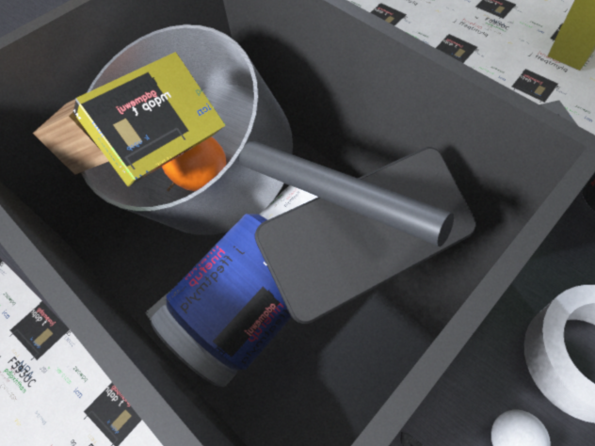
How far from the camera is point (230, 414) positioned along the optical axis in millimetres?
433

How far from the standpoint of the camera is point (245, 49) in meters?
0.527

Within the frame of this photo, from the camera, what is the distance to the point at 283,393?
43.8cm

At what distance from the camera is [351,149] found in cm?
50.5

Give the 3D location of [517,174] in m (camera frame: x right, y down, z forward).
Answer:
(0.168, -0.037, 0.348)

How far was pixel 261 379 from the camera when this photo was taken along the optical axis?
1.461 ft

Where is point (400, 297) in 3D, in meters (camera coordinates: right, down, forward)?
(0.105, 0.075, 0.472)

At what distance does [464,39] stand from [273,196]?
1.550m

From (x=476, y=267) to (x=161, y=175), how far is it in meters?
0.341

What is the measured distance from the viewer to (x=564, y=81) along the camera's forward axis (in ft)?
5.103

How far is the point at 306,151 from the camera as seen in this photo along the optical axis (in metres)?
0.571

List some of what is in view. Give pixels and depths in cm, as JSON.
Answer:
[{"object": "phone", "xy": [353, 246], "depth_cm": 33.3}, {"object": "ball", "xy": [521, 439], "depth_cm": 36.7}, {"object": "jar", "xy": [223, 308], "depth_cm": 32.4}]

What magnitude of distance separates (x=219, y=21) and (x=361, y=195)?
31.3 centimetres

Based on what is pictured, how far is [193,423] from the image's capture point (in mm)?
252

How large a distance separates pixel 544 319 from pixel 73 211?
0.485 meters
